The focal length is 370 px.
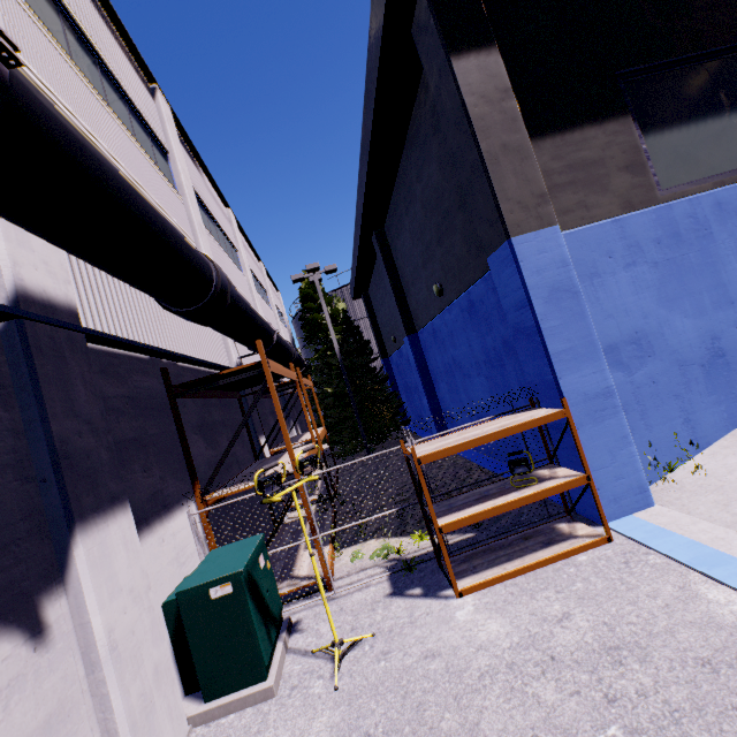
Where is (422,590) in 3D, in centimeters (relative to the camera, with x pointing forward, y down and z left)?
(588, 353, -85)

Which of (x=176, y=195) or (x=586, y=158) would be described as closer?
(x=586, y=158)

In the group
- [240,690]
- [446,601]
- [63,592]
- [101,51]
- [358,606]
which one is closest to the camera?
[63,592]

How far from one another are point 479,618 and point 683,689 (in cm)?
213

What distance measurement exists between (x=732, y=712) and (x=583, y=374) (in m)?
4.30

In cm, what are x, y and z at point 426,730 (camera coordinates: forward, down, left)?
(355, 349, -56)

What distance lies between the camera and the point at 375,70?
8367mm

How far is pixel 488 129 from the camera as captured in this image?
6480 mm

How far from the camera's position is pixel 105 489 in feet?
13.8

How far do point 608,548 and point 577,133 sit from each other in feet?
24.5

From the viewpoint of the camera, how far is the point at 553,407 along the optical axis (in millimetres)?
6516

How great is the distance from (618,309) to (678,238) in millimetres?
1913

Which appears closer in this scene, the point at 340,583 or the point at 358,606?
the point at 358,606

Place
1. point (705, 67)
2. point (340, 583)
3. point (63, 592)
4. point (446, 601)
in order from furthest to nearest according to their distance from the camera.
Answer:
point (705, 67) → point (340, 583) → point (446, 601) → point (63, 592)

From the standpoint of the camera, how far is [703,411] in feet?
22.6

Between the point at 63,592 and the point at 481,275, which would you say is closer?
the point at 63,592

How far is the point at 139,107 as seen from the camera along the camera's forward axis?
10.4m

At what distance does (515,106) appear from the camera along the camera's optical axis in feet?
21.5

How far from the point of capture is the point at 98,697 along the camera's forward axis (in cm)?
351

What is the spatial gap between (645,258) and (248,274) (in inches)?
699

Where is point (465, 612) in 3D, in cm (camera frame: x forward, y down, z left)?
(505, 334, -133)

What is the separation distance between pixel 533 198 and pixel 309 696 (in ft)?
26.4

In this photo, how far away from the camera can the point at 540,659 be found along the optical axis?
3955 mm
